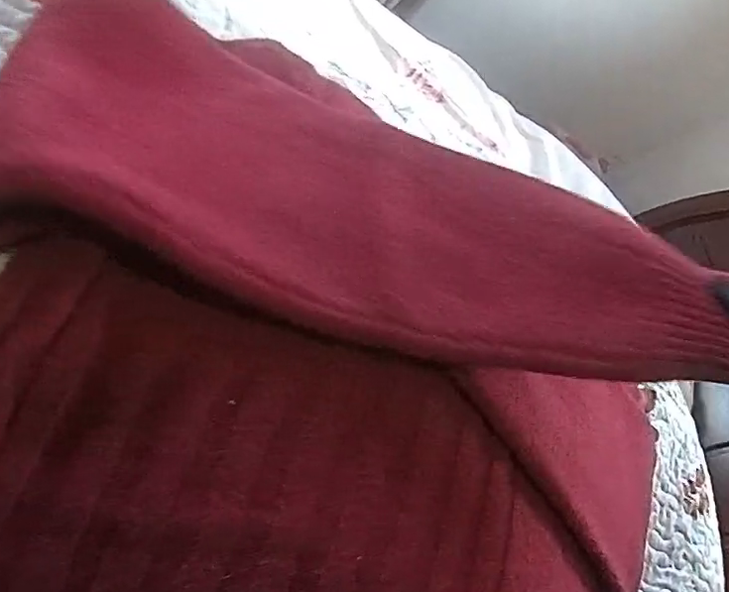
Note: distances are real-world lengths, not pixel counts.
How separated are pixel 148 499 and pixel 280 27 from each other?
86.3cm

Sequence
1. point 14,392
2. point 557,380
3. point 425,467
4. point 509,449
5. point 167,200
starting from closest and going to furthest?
1. point 14,392
2. point 167,200
3. point 425,467
4. point 509,449
5. point 557,380

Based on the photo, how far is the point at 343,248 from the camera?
228mm

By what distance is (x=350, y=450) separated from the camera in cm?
21.3

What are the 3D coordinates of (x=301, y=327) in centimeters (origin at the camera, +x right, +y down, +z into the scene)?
(-2.4, 1.2, 22.6)

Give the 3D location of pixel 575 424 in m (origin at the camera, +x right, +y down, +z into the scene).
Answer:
(0.127, 0.068, 0.342)

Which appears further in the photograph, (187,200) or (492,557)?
(492,557)

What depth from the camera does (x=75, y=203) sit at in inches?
6.86

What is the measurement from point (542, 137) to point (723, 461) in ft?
2.58

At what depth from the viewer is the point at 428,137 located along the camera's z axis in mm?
977

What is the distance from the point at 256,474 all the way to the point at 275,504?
0.038ft

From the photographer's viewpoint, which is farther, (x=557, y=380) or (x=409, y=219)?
(x=557, y=380)

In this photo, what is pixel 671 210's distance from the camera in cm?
165.5

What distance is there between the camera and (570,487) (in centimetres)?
30.3

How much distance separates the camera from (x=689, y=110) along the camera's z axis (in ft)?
6.28

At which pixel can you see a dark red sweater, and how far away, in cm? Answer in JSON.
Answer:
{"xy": [224, 573], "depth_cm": 16.6}

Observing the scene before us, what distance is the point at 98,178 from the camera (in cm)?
17.7

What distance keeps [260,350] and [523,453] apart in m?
0.14
